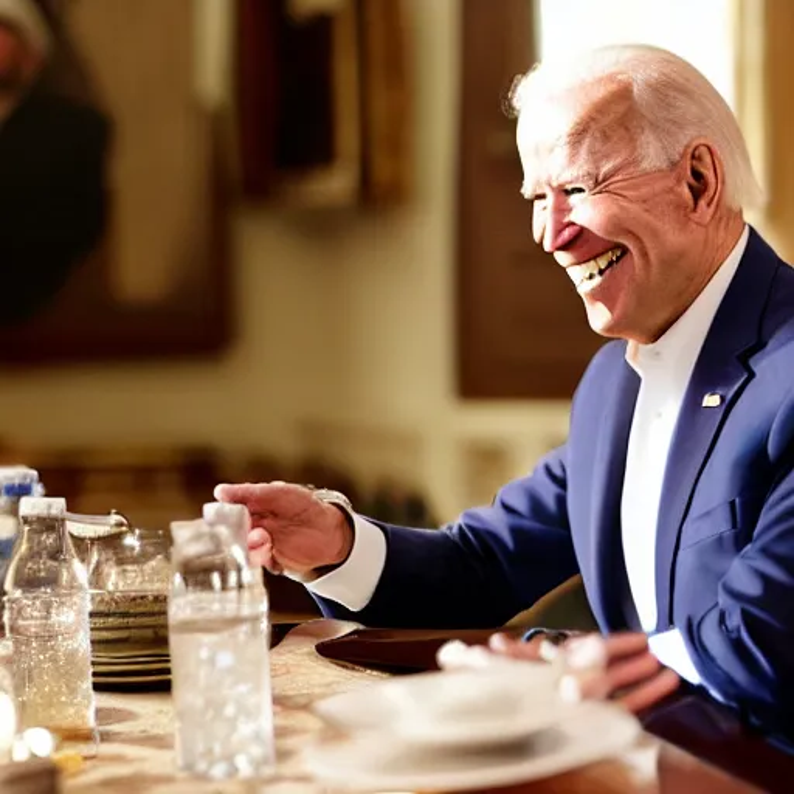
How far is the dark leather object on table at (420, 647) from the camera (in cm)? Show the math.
Opposite edges: (317, 644), (486, 645)
True span: about 14.5 cm
Apparent span = sqrt((486 - 317)^2 + (645 - 644)^2) = 169 px
Focal length: about 2420 px
Depth = focal length * true span / apparent span = 2420 * 14.5 / 169 = 207.6 cm
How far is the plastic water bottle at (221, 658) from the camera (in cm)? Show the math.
Opposite edges: (212, 503), (226, 778)
True span: about 18.9 cm
Apparent span = sqrt((226 - 212)^2 + (778 - 503)^2) = 275 px
Depth = focal length * true span / apparent span = 2420 * 18.9 / 275 = 166.3 cm
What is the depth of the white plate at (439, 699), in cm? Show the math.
Opposite edges: (319, 714), (558, 683)
True span: about 15.4 cm
Apparent span = sqrt((558 - 319)^2 + (714 - 683)^2) = 241 px
Depth = focal length * true span / apparent span = 2420 * 15.4 / 241 = 154.6 cm
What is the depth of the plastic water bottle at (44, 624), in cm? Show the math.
Opposite edges: (47, 497), (62, 741)
True span: about 18.7 cm
Apparent span = sqrt((62 - 47)^2 + (741 - 497)^2) = 244 px
Depth = focal length * true span / apparent span = 2420 * 18.7 / 244 = 185.5 cm
